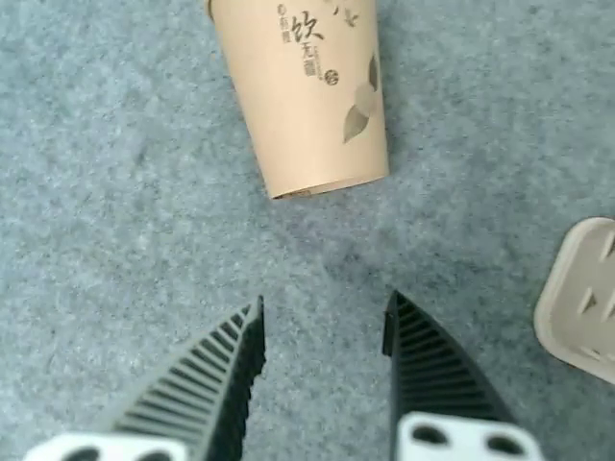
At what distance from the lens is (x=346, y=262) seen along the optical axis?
205mm

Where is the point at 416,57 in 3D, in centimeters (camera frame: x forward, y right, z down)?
(20.5, 5.5, -7.9)

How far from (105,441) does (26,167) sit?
171mm

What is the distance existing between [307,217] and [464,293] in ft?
0.27

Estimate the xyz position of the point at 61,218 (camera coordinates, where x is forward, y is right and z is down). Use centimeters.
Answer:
(20.3, -11.0, -0.4)

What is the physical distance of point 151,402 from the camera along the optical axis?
0.282 feet

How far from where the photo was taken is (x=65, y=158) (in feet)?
0.67

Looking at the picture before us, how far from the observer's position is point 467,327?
209 mm

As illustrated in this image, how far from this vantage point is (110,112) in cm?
20.3

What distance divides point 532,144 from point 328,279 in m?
0.12

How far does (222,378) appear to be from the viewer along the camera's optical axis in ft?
0.30

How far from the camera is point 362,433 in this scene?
0.21 m

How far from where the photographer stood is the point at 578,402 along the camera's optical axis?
0.698ft

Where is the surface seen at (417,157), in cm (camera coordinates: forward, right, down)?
(20.7, 5.6, -3.3)

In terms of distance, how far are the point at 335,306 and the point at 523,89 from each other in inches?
5.30

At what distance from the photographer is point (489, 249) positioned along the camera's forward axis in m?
0.21

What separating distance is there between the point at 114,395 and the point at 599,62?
0.911ft

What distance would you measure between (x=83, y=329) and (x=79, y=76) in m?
0.12
